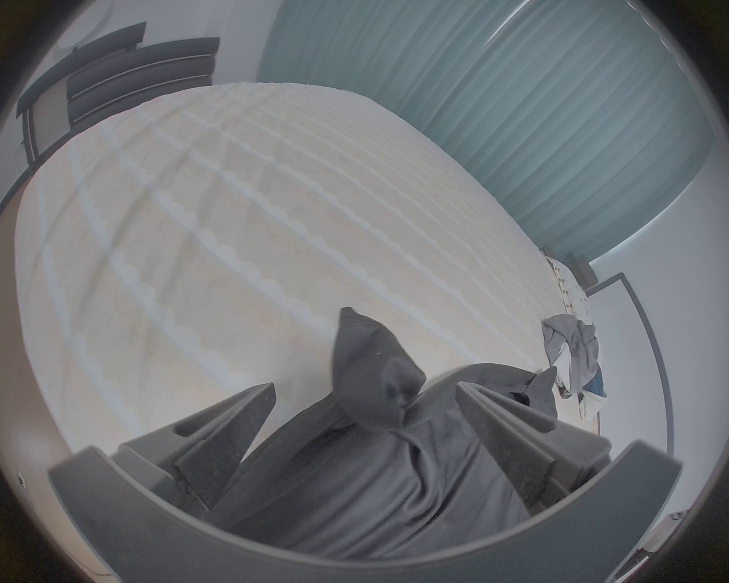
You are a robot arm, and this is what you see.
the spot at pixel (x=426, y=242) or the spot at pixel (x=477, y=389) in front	the spot at pixel (x=477, y=389)
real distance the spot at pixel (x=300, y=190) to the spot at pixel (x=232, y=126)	201 millimeters
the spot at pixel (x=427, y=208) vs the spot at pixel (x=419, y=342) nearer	the spot at pixel (x=419, y=342)
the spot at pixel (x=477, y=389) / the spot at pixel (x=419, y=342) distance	134 millimeters
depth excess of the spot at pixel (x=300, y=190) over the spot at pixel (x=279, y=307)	71 millimeters
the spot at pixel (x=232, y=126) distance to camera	231 millimeters
